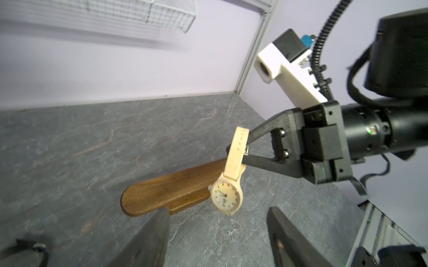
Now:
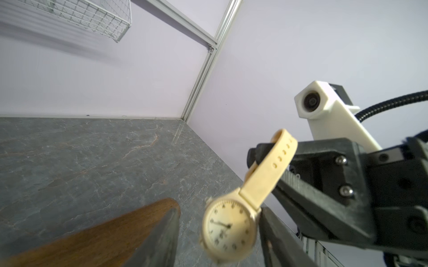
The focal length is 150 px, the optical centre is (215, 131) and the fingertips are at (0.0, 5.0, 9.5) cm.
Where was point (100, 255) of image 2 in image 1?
[197, 184]
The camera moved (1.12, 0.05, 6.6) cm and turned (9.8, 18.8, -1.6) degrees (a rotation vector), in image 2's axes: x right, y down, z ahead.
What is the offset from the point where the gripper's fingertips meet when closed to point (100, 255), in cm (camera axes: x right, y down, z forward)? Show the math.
In image 1: (197, 184)
Lens distortion: small
Corrected for the turn = (197, 184) rotated by (-9.8, -18.8, 1.6) degrees = (136, 222)
Parallax in x = 136 − 100 = 36 px
Pixels from centre = 136 − 215 = -79 px
Depth = (focal length × move right − pixels from centre × move ahead) / parallax = (150 × 1.12 − (-79) × 6.6) / 36 = (168 − (-521.4)) / 36 = 689.4 / 36 = 19.1 cm
Right of the camera ≈ -14.7 cm
Down from the camera ≈ 14.8 cm
From the fingertips = (right, down, depth) − fingertips = (-14.7, 14.8, 19.1) − (0.0, 5.0, 9.5) = (-14.7, 9.8, 9.6) cm
Between the fingers? no
